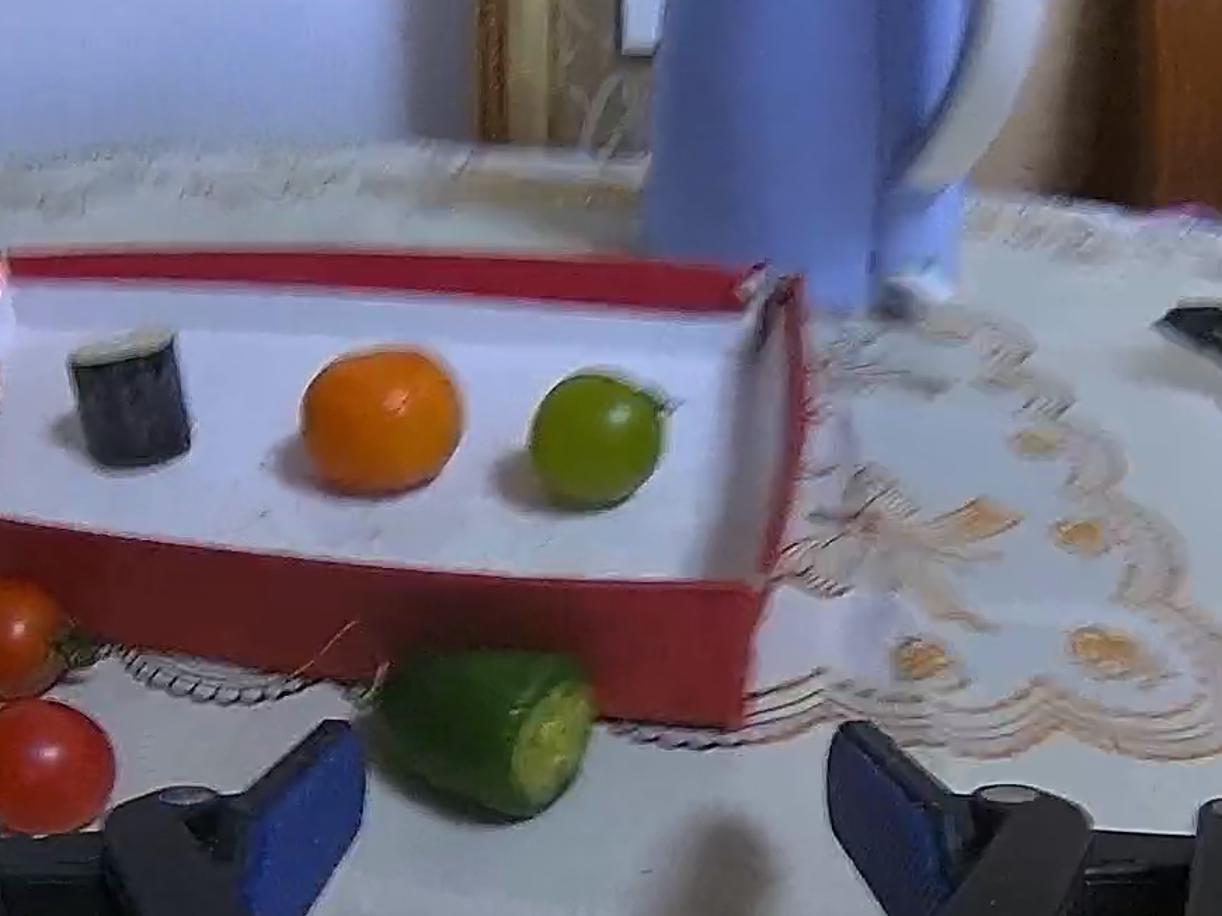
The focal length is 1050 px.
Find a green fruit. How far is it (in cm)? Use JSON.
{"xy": [595, 432], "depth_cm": 26.2}
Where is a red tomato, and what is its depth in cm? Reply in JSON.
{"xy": [42, 768], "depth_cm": 16.2}
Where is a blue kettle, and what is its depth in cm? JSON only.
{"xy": [853, 14], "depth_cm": 36.9}
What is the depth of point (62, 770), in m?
0.163
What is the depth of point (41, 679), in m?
0.198
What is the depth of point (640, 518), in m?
0.271
